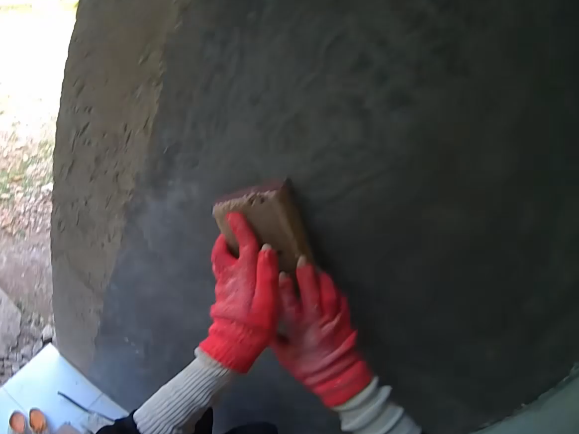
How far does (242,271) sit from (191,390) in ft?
0.468

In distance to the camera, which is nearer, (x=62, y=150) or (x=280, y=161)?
(x=280, y=161)

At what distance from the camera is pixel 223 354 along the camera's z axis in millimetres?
285

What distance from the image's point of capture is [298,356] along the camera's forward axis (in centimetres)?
33.9

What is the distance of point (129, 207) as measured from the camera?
45.7 centimetres

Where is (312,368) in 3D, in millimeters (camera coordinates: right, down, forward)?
(36, 173, 323)

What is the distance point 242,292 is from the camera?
31.4cm

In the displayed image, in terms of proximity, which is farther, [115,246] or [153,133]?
[115,246]

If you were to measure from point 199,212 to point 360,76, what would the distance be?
27.8cm

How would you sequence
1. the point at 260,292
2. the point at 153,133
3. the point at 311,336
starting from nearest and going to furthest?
the point at 260,292, the point at 311,336, the point at 153,133

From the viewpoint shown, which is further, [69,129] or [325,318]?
[69,129]

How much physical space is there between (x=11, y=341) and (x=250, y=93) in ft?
6.131

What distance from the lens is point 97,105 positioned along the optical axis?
367 mm

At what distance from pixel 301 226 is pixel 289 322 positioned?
116mm

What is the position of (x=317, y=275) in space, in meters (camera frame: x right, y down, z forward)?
(0.034, 0.067, 0.354)

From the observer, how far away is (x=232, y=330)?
297 millimetres

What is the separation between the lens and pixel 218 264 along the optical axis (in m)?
0.350

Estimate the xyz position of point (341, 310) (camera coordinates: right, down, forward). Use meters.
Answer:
(0.065, 0.109, 0.349)

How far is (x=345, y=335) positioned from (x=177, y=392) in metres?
0.201

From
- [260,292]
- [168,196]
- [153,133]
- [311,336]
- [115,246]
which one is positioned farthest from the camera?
[115,246]

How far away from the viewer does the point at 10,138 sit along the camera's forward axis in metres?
2.067

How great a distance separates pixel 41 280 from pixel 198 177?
1.943 metres

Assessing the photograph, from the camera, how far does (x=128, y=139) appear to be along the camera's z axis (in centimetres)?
38.7
